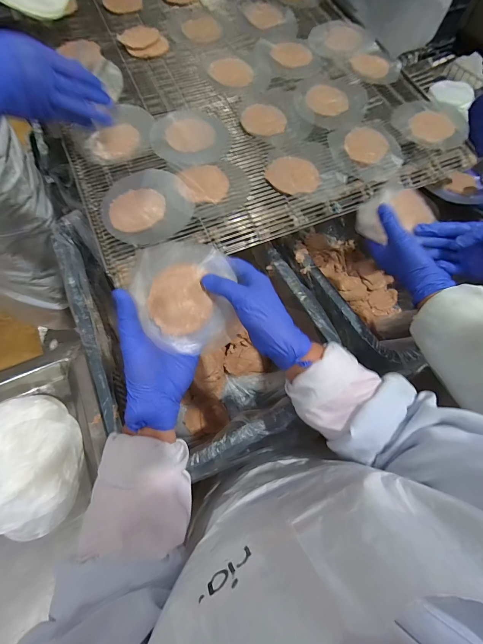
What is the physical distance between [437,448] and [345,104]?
52.9cm

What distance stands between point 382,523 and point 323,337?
0.326m

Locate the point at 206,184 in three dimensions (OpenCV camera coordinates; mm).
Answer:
(-50, -196, 435)

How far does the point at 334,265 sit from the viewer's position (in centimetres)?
73.7

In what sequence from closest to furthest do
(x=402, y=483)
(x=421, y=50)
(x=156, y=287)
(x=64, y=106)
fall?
1. (x=402, y=483)
2. (x=156, y=287)
3. (x=64, y=106)
4. (x=421, y=50)

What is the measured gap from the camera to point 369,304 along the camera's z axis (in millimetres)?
765

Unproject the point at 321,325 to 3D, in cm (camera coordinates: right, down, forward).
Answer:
(12.7, 0.6, 48.3)

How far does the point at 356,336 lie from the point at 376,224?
0.572 feet

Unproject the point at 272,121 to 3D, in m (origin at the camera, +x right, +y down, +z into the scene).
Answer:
(0.051, -0.324, 0.490)

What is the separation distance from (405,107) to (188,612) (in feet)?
2.352

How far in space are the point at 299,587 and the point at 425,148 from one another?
599 millimetres

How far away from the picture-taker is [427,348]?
0.367 m

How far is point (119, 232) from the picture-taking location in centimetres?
40.0

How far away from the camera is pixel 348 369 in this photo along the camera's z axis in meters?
0.322

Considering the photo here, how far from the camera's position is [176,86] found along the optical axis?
1.725 ft

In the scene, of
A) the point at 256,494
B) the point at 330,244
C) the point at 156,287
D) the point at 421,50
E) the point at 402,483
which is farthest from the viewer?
the point at 421,50

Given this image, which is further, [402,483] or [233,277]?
[233,277]

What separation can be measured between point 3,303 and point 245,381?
784mm

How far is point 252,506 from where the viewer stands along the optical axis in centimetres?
27.5

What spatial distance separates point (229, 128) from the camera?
1.578ft

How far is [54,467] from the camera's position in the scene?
0.462m

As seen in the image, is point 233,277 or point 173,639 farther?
point 233,277

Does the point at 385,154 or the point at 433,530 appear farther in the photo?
the point at 385,154
